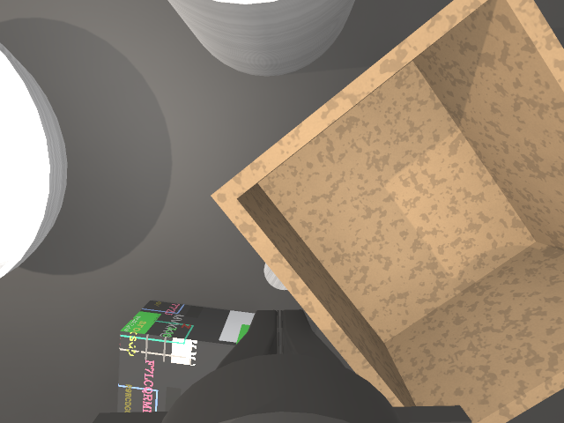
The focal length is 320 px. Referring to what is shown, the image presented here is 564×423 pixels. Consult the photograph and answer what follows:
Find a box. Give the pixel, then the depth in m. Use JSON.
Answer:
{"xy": [173, 352], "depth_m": 0.156}

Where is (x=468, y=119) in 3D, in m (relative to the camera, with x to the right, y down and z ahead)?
(0.090, -0.045, 0.153)

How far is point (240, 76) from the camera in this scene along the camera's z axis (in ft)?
0.551

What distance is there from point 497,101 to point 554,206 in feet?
0.183

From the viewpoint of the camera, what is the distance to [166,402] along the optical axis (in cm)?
16.1

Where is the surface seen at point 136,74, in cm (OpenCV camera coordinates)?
(-7.8, -7.3, 16.9)

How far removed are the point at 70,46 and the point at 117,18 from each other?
30 mm

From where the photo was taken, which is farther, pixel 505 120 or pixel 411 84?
pixel 411 84

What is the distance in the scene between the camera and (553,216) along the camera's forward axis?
0.145 m

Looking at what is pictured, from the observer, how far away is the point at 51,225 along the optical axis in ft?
0.497

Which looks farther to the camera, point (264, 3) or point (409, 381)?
point (409, 381)

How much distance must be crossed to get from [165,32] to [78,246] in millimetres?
130

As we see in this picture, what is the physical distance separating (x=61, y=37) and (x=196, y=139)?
0.088 m

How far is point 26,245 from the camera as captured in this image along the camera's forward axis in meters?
0.140

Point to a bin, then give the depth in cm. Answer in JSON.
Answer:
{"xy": [430, 213], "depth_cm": 17.4}

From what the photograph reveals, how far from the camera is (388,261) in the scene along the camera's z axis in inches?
7.07

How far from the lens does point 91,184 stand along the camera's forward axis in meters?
0.180

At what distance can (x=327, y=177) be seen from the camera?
173mm

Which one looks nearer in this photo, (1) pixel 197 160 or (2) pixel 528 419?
(1) pixel 197 160
